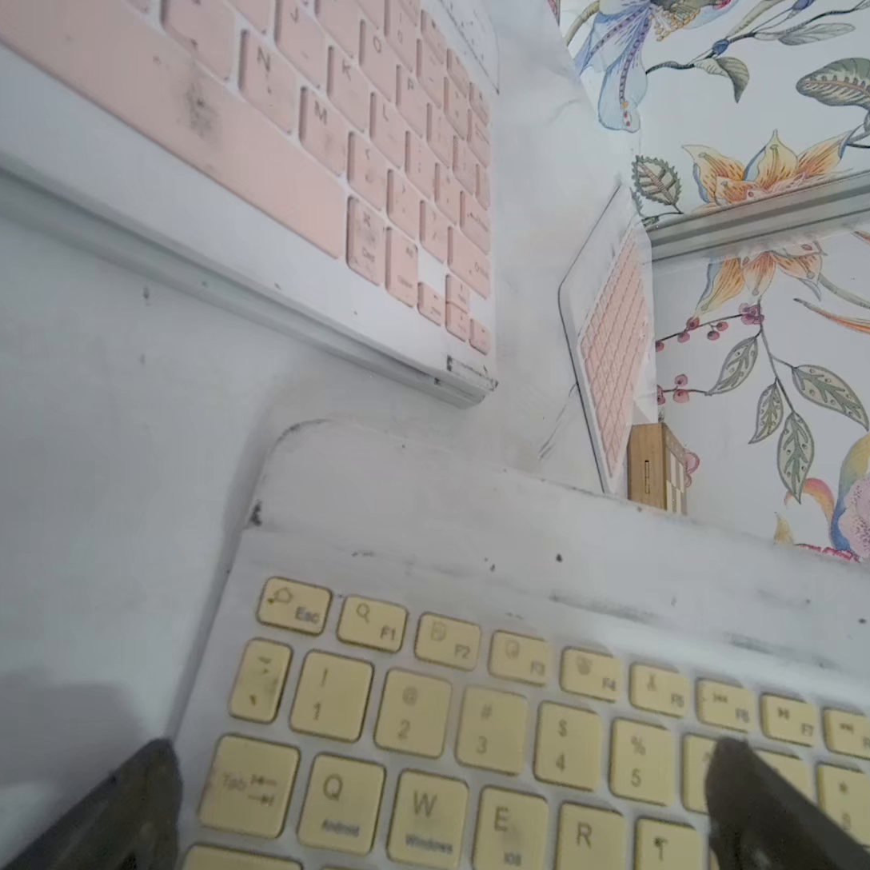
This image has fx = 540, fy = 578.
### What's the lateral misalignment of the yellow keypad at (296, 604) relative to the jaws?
Left 3.0 centimeters

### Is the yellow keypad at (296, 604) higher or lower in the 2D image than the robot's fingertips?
Higher

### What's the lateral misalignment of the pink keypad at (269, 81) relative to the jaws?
Left 3.8 centimeters

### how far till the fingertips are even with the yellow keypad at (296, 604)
Approx. 2.2 centimeters

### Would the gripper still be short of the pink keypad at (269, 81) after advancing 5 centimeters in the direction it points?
Yes

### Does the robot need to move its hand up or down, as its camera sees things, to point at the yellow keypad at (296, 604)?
Up

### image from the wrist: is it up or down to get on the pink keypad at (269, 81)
Up

